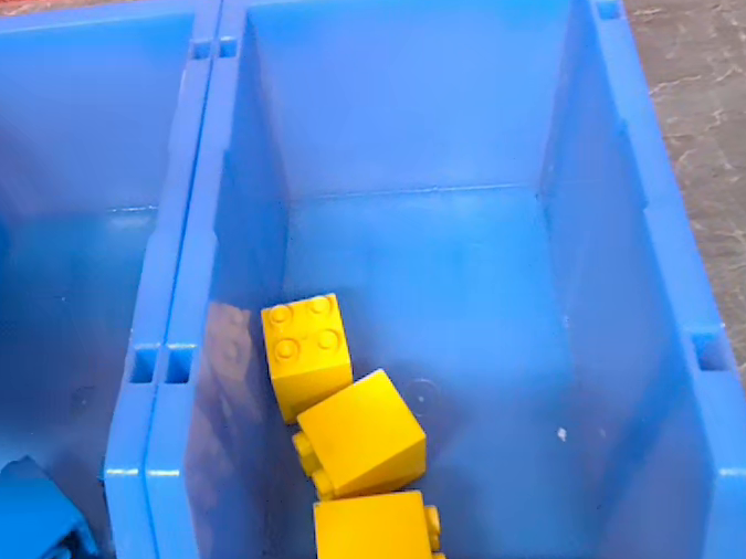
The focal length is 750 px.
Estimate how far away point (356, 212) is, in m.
0.38
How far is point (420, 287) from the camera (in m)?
0.35
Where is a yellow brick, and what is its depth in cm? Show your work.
Position in the image: (360, 436)
Edges: (307, 474), (412, 417)
Span in the image = sqrt((412 - 307)^2 + (474 - 417)^2) = 119 px
True span ≈ 4.4 cm
Depth = focal length * true span / span in the image = 750 * 4.4 / 119 = 27.7 cm
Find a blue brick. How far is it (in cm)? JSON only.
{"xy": [21, 515], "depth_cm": 28.2}
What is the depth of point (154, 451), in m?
0.20
